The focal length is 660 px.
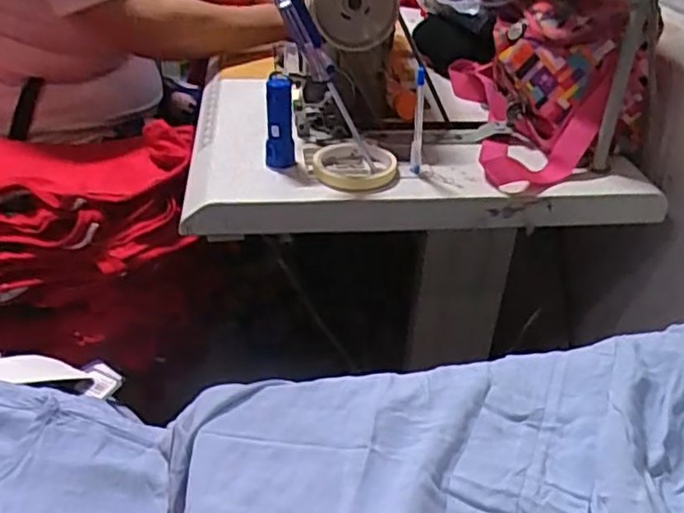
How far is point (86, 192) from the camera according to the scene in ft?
2.69

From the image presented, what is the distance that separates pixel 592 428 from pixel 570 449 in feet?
0.07

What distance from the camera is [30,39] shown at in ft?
3.19

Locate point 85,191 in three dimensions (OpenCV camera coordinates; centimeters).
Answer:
(-31.4, -8.0, 82.1)

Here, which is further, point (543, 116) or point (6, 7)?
point (6, 7)

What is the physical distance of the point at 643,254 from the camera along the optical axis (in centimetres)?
85.3

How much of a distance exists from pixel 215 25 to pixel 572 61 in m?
0.52

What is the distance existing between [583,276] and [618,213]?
0.618ft

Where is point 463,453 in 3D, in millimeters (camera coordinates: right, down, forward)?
(76, 124, 412)

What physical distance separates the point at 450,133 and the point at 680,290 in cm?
36.6

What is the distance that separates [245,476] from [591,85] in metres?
0.59

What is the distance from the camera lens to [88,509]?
1.823 feet

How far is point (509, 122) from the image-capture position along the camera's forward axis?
0.82 meters

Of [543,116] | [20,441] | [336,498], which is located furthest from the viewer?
[543,116]

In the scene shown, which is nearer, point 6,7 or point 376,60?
point 376,60

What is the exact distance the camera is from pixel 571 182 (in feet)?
2.41

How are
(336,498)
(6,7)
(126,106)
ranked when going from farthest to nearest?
(126,106) → (6,7) → (336,498)

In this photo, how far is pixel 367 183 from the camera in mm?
703

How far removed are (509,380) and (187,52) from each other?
0.76m

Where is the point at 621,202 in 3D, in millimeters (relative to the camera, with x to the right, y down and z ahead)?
(311, -60, 721)

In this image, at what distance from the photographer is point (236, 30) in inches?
39.85

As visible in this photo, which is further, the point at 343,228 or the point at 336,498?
the point at 343,228

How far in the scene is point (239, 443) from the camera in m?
0.42
